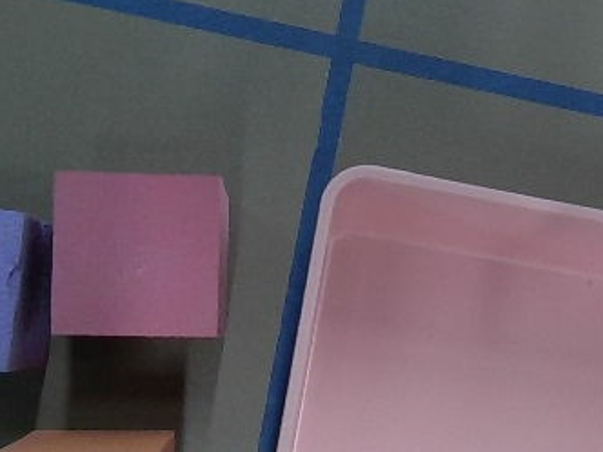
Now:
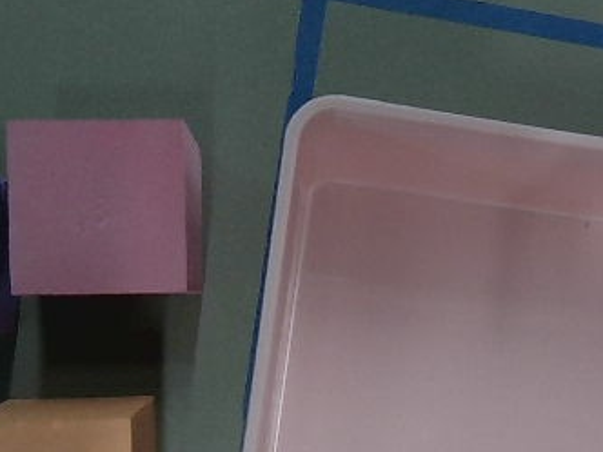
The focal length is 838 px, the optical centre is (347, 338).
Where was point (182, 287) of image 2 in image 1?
[212, 332]
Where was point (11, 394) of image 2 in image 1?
[37, 427]
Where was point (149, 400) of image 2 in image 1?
[171, 435]
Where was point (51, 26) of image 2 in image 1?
[93, 78]
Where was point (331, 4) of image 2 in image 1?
[357, 68]
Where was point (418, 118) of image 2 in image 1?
[444, 189]
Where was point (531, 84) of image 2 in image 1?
[541, 149]
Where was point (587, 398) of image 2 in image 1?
[586, 446]
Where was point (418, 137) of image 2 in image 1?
[441, 203]
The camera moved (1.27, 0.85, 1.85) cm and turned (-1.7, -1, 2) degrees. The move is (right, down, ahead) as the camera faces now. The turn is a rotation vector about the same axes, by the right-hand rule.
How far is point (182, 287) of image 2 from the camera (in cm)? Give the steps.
In image 1: (212, 332)
Lens distortion: small
With the camera's turn undone = (212, 332) rotated by (1.7, 1, -2) degrees = (226, 312)
Parallax in x = 226 - 182 = 44 px
Pixels from centre = 226 - 347 = -121 px
Depth = (focal length × move right - pixels from centre × move ahead) / parallax = (838 × 1.27 - (-121) × 1.85) / 44 = (1064.26 - (-223.85)) / 44 = 1288.11 / 44 = 29.3 cm
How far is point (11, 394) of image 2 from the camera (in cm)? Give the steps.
In image 1: (37, 427)
Lens distortion: small
With the camera's turn undone = (37, 427) rotated by (1.7, 1, -2) degrees = (57, 412)
Parallax in x = 57 - 11 = 46 px
Pixels from centre = 57 - 347 = -290 px
Depth = (focal length × move right - pixels from centre × move ahead) / parallax = (838 × 1.27 - (-290) × 1.85) / 46 = (1064.26 - (-536.5)) / 46 = 1600.76 / 46 = 34.8 cm
